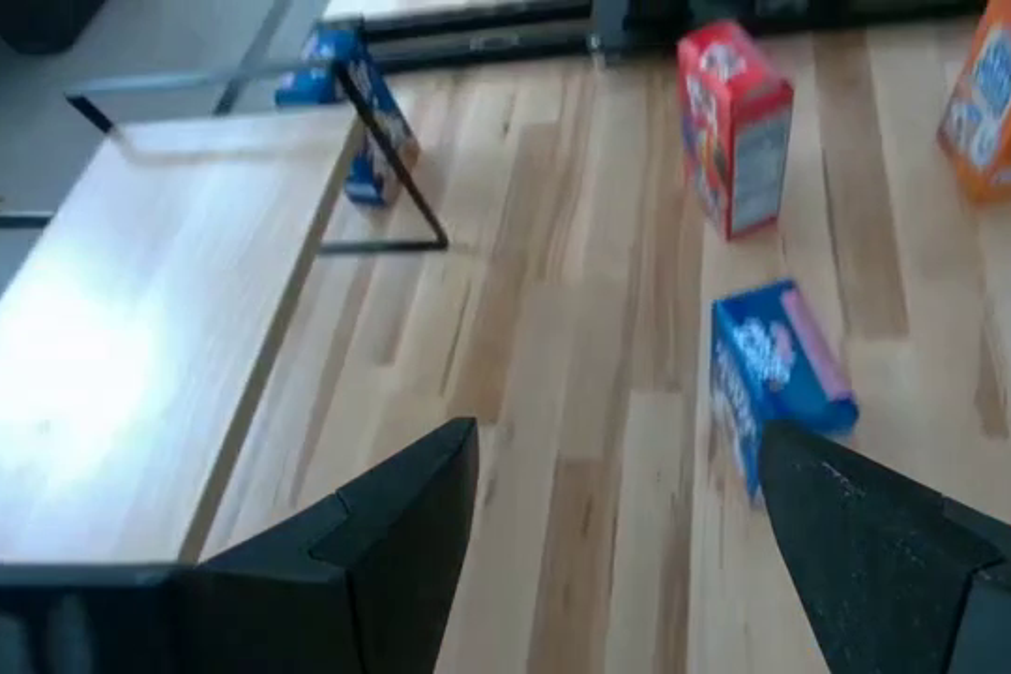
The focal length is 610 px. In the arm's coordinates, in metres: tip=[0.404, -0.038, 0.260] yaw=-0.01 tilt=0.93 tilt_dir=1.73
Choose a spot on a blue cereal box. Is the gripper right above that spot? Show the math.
Blue cereal box: at (774, 366)
Spot straight below the gripper: (698, 632)
Offset right in the picture ~ 0.048 m
Offset up in the picture ~ 0.089 m
Picture right, in the arm's axes = (cos(yaw), sin(yaw)) = (cos(-0.01), sin(-0.01)) = (1.000, -0.010)
Picture up, in the arm's axes = (-sin(yaw), cos(yaw)) = (0.010, 1.000)
Move = offset right * picture right + offset up * picture up = 0.048 * (1.000, -0.010) + 0.089 * (0.010, 1.000) = (0.049, 0.089) m
Target = tip + move = (0.404, -0.038) + (0.049, 0.089) = (0.453, 0.051) m
Length of the move = sqrt(0.049**2 + 0.089**2) = 0.102 m
Lined up (within 0.02 m)? 0.102 >= 0.02, so no
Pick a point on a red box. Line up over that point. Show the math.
Red box: at (736, 92)
Spot straight below the gripper: (698, 632)
Offset right in the picture ~ 0.057 m
Offset up in the picture ~ 0.264 m
Picture right, in the arm's axes = (cos(yaw), sin(yaw)) = (cos(-0.01), sin(-0.01)) = (1.000, -0.010)
Picture up, in the arm's axes = (-sin(yaw), cos(yaw)) = (0.010, 1.000)
Move = offset right * picture right + offset up * picture up = 0.057 * (1.000, -0.010) + 0.264 * (0.010, 1.000) = (0.060, 0.263) m
Target = tip + move = (0.404, -0.038) + (0.060, 0.263) = (0.464, 0.225) m
Length of the move = sqrt(0.060**2 + 0.263**2) = 0.270 m
Lined up to begin with (within 0.02 m)? 0.270 >= 0.02, so no
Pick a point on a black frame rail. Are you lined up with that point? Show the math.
Black frame rail: at (349, 83)
Spot straight below the gripper: (698, 632)
Offset right in the picture ~ -0.170 m
Offset up in the picture ~ 0.289 m
Picture right, in the arm's axes = (cos(yaw), sin(yaw)) = (cos(-0.01), sin(-0.01)) = (1.000, -0.010)
Picture up, in the arm's axes = (-sin(yaw), cos(yaw)) = (0.010, 1.000)
Move = offset right * picture right + offset up * picture up = -0.170 * (1.000, -0.010) + 0.289 * (0.010, 1.000) = (-0.167, 0.291) m
Target = tip + move = (0.404, -0.038) + (-0.167, 0.291) = (0.237, 0.253) m
Length of the move = sqrt((-0.167)**2 + 0.291**2) = 0.336 m
Lined up (within 0.02 m)? 0.336 >= 0.02, so no
